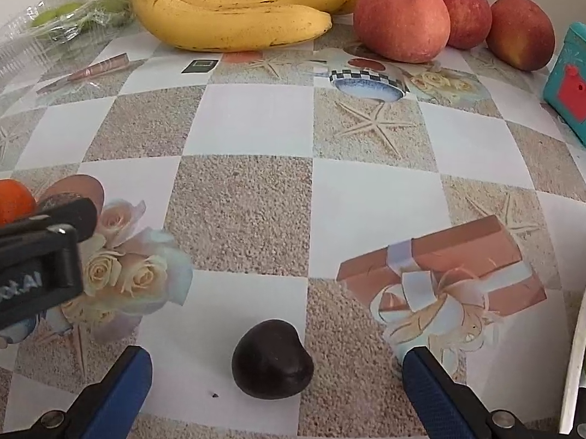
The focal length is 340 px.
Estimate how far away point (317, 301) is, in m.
0.126
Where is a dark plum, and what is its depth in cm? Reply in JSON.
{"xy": [272, 359], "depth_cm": 10.1}
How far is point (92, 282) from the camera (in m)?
0.134
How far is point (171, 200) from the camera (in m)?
0.150
